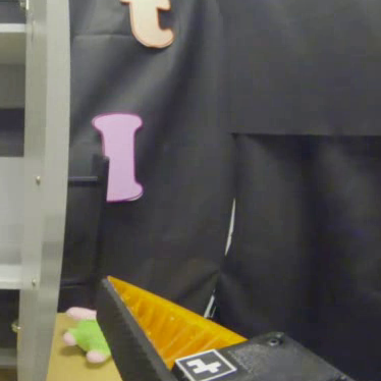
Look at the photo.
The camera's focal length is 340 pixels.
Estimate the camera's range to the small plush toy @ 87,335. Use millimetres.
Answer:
It's 756 millimetres away.
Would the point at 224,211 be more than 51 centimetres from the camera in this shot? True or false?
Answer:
true
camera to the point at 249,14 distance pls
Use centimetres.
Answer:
The depth is 104.2 centimetres.
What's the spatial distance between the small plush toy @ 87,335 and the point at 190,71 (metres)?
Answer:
Close to 0.995 metres.
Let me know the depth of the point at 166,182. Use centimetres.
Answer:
I'd estimate 113.8 centimetres.
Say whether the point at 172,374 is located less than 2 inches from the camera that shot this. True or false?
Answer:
false
